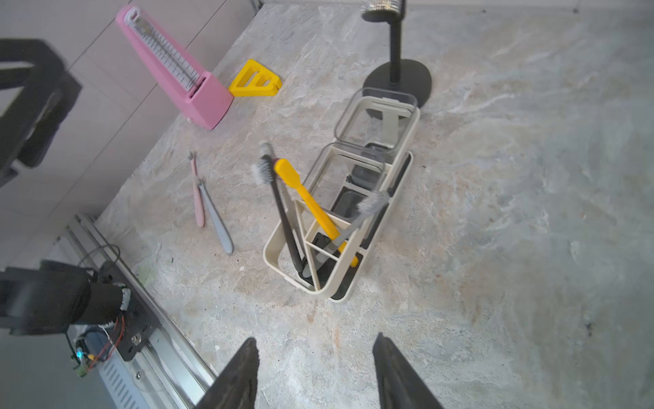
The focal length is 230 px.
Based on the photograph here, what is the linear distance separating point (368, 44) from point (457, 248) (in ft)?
1.379

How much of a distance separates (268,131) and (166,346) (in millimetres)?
397

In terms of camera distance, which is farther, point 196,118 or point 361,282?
point 196,118

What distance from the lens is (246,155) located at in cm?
46.8

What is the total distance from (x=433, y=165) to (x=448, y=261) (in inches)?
5.28

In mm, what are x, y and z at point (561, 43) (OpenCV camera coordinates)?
(371, -245, 348)

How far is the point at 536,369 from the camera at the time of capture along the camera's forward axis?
9.07 inches

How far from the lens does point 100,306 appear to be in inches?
14.55

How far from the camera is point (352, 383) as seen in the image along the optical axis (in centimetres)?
27.4

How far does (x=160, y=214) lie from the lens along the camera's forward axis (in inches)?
19.03

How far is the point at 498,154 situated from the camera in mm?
316

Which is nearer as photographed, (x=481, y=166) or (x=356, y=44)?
(x=481, y=166)

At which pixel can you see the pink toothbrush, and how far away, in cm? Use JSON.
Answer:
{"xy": [197, 193], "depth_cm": 46.5}

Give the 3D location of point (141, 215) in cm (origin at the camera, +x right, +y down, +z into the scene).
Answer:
(-38.4, -0.3, 50.1)

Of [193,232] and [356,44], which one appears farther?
[356,44]

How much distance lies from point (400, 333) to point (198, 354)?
296 millimetres

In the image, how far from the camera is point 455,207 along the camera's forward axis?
0.309 meters

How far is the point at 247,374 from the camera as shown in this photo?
0.250 feet
